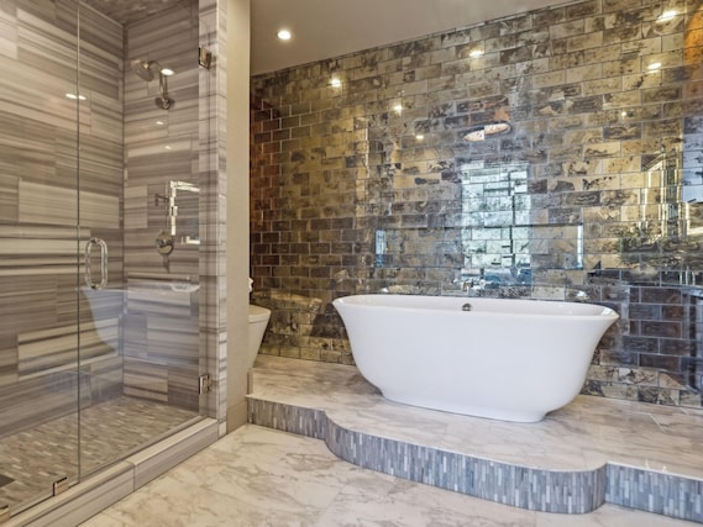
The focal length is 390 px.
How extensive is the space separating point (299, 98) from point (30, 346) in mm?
2788

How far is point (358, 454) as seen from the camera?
2.02 metres

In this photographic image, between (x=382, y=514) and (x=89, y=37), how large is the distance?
3.32m

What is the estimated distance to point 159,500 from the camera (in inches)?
67.2

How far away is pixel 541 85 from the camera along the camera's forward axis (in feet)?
9.15

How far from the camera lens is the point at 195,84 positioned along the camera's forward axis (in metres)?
2.32

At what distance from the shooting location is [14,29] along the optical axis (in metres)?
2.31

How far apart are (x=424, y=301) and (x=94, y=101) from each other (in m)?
2.73

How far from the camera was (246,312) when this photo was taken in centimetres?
247

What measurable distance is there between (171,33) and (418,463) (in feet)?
9.64

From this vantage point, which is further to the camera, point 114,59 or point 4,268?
point 114,59

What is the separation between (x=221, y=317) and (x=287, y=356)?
4.74 ft

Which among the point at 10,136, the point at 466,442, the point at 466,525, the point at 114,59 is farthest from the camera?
the point at 114,59

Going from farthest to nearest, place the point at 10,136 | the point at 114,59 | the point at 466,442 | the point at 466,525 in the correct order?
1. the point at 114,59
2. the point at 10,136
3. the point at 466,442
4. the point at 466,525

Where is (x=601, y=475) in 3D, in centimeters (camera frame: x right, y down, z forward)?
(110, 94, 173)

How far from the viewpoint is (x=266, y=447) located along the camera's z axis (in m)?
2.16

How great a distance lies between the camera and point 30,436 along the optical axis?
215cm

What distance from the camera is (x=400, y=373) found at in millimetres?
2325

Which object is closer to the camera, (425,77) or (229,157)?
(229,157)

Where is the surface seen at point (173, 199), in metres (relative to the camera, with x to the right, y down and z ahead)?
(-1.18, -0.42, 2.54)

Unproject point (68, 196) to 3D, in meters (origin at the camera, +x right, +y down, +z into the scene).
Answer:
(-1.90, -0.45, 2.58)

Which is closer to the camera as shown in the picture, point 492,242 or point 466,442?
point 466,442

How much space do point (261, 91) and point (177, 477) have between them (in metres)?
3.25
